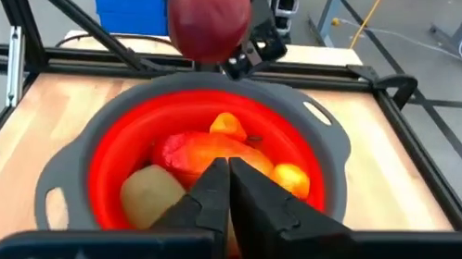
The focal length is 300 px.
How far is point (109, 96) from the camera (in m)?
0.60
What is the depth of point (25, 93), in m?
0.59
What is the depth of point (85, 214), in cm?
18.7
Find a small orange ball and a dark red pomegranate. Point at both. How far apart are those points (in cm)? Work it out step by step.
Small orange ball: at (224, 124), depth ≈ 28.5 cm
Dark red pomegranate: at (210, 2), depth ≈ 14.9 cm
Difference across the image ≈ 6.7 cm
Depth difference = 28.5 - 14.9 = 13.6 cm
Distance = sqrt(difference across the image^2 + depth difference^2) = sqrt(6.7^2 + 13.6^2) = 15.2 cm
